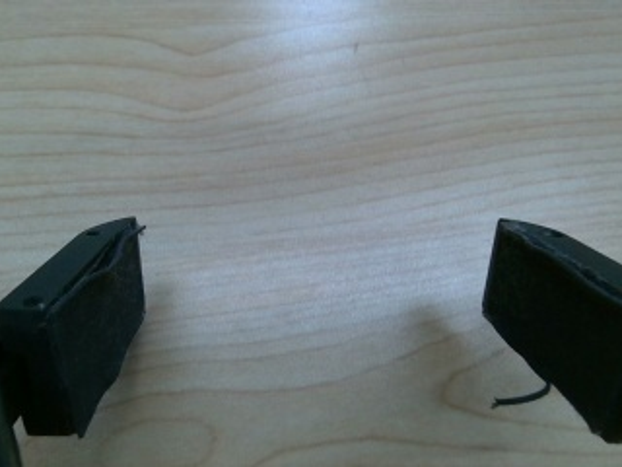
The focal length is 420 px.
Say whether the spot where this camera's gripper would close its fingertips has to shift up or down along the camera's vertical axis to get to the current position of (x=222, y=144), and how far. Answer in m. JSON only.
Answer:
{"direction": "up", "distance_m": 0.041}

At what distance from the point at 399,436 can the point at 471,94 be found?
0.135 metres

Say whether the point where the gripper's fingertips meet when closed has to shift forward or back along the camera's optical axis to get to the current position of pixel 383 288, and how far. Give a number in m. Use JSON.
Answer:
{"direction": "forward", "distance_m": 0.027}

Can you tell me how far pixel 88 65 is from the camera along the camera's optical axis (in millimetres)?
167

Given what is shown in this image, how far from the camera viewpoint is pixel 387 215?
0.500 feet

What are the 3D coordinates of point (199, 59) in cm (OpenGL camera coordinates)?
(-4.7, 7.3, -17.4)

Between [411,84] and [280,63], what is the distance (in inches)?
2.16

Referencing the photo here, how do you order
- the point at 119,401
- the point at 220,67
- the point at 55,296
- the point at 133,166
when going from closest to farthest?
the point at 55,296, the point at 119,401, the point at 133,166, the point at 220,67

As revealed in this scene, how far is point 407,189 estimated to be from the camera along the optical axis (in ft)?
0.517

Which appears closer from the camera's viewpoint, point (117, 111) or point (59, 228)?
point (59, 228)

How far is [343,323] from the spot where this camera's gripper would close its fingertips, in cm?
3.2

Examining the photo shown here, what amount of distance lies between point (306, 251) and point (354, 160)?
0.137ft

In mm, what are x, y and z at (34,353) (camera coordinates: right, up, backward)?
(-44, -19, -62)

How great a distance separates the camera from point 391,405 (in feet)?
0.415

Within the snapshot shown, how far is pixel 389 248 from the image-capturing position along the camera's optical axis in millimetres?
147

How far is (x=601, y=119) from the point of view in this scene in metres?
0.181

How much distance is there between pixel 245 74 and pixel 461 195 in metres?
0.097

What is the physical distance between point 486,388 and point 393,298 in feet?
0.123

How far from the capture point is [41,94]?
158 mm

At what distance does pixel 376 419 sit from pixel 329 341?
26 millimetres

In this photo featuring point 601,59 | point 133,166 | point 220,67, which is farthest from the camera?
point 601,59

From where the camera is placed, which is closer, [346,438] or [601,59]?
[346,438]

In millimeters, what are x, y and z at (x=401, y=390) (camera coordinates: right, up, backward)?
(27, -47, -129)

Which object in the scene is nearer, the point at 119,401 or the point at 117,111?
the point at 119,401

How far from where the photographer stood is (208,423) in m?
0.118

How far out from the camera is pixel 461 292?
144 millimetres

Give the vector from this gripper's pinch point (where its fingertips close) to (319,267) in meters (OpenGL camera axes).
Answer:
(0.004, -0.004, -0.028)
